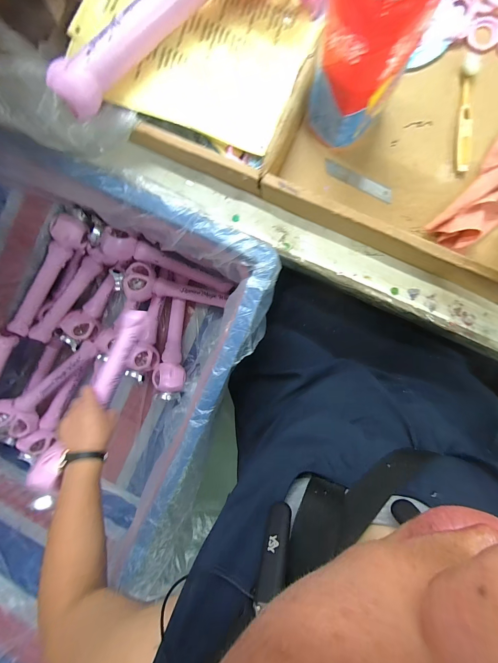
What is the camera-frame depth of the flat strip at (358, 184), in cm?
36.0
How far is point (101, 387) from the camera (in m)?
0.46
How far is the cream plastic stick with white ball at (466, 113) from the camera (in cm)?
34.0
